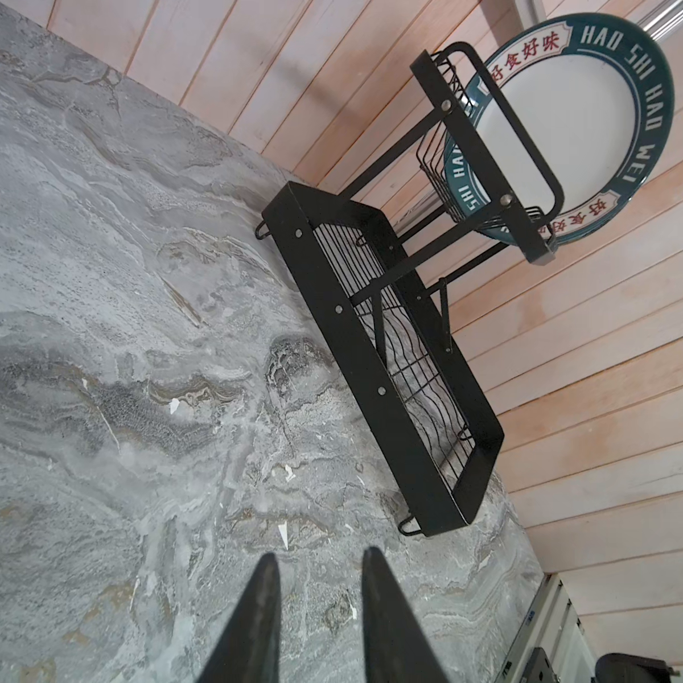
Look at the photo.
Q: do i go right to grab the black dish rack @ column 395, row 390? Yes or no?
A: Yes.
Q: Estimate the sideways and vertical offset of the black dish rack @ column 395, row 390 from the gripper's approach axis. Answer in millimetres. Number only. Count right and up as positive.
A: [81, -124]
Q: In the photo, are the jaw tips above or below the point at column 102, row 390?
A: Below.
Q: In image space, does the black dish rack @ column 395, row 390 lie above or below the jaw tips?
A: Above.
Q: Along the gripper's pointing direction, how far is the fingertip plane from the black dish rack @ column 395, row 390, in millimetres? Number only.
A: 277
